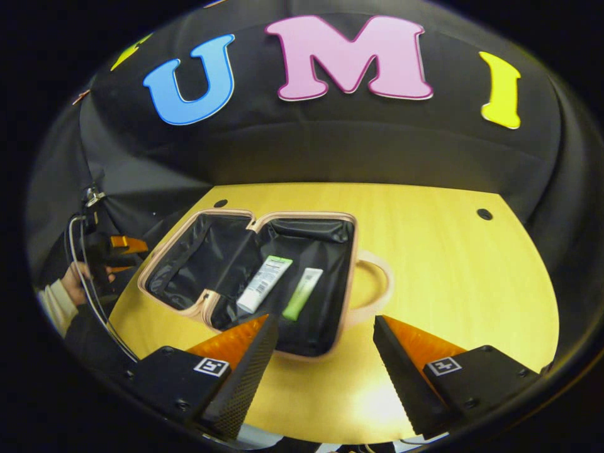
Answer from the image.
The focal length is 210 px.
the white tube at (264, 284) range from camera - 35.7 cm
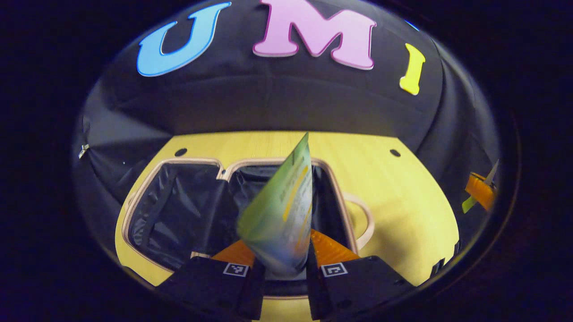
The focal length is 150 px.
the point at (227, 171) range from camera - 29.7 cm
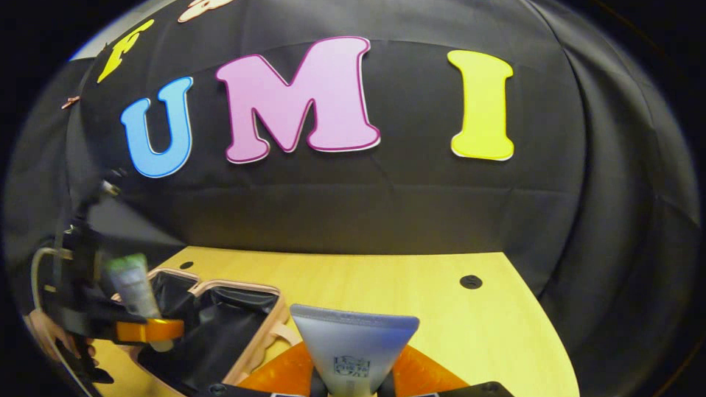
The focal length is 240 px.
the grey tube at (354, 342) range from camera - 7.0 cm
